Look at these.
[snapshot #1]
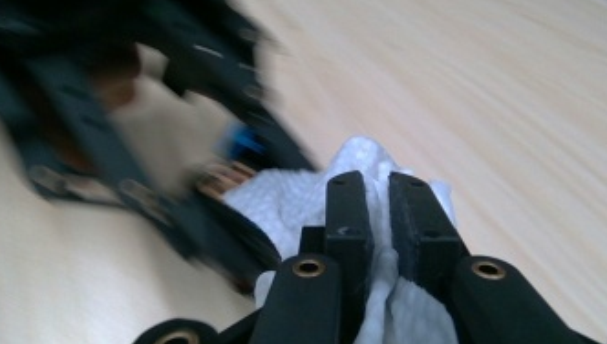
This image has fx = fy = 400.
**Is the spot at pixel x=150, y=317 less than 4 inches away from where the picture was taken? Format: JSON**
{"value": false}

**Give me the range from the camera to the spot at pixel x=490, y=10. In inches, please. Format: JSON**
{"value_in": 13.6}

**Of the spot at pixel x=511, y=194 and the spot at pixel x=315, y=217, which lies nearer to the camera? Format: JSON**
{"value": "spot at pixel x=315, y=217"}

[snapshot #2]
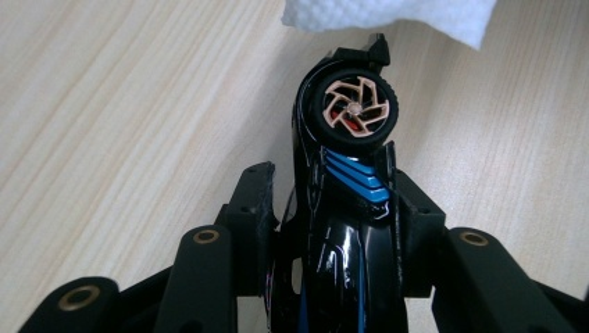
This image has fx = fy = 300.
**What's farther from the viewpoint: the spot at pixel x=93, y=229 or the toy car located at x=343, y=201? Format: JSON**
{"value": "spot at pixel x=93, y=229"}

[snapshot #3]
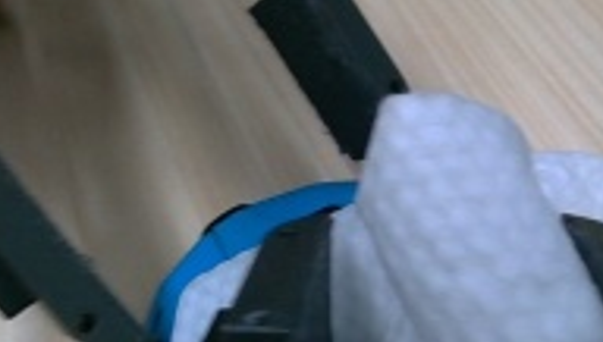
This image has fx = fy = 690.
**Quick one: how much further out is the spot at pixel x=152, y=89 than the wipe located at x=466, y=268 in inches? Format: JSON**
{"value_in": 4.7}

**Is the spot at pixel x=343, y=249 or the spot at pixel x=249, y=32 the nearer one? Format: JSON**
{"value": "spot at pixel x=343, y=249"}

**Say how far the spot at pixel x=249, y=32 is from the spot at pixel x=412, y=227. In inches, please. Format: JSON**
{"value_in": 5.5}

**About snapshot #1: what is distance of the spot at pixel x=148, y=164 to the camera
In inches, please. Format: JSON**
{"value_in": 8.7}

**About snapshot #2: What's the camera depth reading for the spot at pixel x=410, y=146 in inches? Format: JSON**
{"value_in": 5.5}

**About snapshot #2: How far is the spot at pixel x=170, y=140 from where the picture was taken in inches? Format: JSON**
{"value_in": 6.0}

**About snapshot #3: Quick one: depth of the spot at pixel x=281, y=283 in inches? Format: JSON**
{"value_in": 3.1}

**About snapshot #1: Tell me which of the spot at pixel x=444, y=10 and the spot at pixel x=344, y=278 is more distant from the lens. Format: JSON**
{"value": "spot at pixel x=444, y=10"}

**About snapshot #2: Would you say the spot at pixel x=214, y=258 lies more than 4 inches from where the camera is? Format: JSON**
{"value": false}

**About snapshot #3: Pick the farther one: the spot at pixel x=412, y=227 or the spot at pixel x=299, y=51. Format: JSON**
{"value": "spot at pixel x=299, y=51"}

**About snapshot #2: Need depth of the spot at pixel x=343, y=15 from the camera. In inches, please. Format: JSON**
{"value_in": 3.3}

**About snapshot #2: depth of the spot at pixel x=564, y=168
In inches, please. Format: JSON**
{"value_in": 5.1}

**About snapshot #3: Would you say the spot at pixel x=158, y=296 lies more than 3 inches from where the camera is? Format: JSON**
{"value": true}

